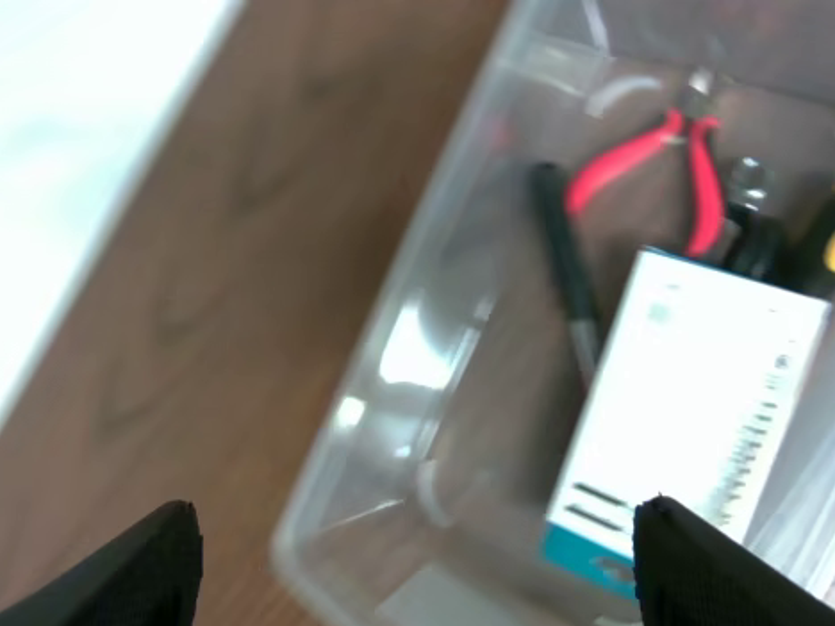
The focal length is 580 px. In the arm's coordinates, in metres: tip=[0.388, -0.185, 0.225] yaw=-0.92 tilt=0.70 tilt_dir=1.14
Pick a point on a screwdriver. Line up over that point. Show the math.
Screwdriver: at (834, 248)
Going straight down, the gripper lands at: (583, 450)
Gap right in the image ≈ 0.110 m
Gap up in the image ≈ 0.090 m
Image right, in the arm's axes = (cos(yaw), sin(yaw)) = (cos(-0.92), sin(-0.92)) = (0.606, -0.796)
Image up, in the arm's axes = (-sin(yaw), cos(yaw)) = (0.796, 0.606)
Move = gap right * image right + gap up * image up = 0.110 * (0.606, -0.796) + 0.090 * (0.796, 0.606) = (0.138, -0.033) m
Goal = tip + move = (0.388, -0.185) + (0.138, -0.033) = (0.526, -0.218) m
Length of the move = sqrt(0.138^2 + (-0.033)^2) = 0.142 m
Already lined up (within 0.02 m)? 0.142 >= 0.02, so no
